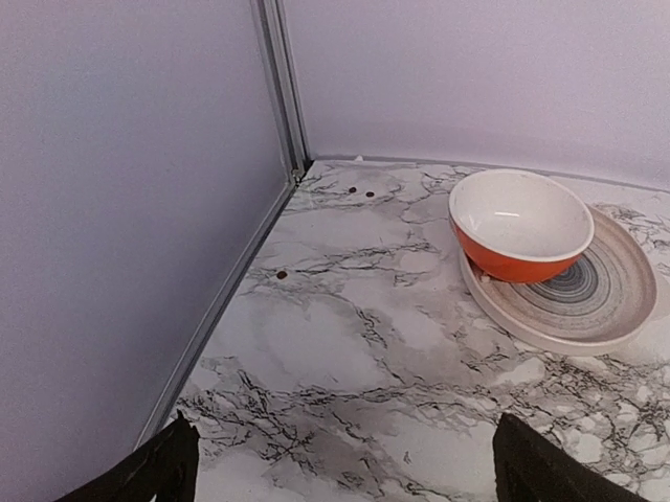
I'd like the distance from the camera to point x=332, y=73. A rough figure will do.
427 millimeters.
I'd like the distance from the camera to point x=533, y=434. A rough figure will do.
73 millimeters.
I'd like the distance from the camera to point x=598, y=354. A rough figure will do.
203 millimeters.
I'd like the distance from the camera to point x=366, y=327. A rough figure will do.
268 millimeters.
